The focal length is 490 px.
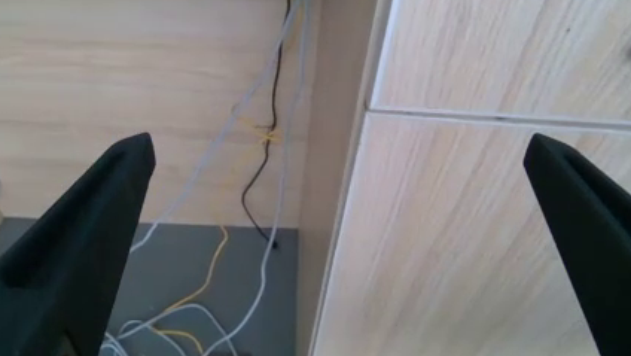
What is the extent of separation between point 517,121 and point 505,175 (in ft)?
0.181

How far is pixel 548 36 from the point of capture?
0.984 feet

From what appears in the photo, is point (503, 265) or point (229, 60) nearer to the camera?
point (503, 265)

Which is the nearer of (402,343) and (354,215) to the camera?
(354,215)

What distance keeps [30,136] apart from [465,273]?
941 millimetres

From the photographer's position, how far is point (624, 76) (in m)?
0.322

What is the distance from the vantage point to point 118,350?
3.436 ft

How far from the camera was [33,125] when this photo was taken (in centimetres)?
102.6

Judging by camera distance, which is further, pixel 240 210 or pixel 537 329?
pixel 240 210

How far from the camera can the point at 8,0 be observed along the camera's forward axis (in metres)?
0.831

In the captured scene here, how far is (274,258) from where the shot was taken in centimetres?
119.7

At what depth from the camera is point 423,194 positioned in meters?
0.408

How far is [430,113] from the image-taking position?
0.345 metres

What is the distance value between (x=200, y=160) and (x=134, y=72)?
9.47 inches

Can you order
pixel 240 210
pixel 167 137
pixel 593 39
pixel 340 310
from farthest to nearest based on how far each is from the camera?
1. pixel 240 210
2. pixel 167 137
3. pixel 340 310
4. pixel 593 39

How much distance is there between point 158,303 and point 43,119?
1.493 ft

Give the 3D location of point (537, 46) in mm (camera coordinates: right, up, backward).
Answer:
(133, 78, -305)

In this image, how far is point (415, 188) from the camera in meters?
0.403

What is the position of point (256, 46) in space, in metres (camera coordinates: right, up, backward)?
(-0.104, 0.228, -0.888)

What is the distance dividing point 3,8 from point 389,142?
0.792 metres

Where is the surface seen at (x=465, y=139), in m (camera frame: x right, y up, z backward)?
(0.106, 0.027, -0.362)

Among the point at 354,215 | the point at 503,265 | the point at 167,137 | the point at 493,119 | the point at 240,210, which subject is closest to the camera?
the point at 493,119

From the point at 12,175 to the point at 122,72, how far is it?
429 mm
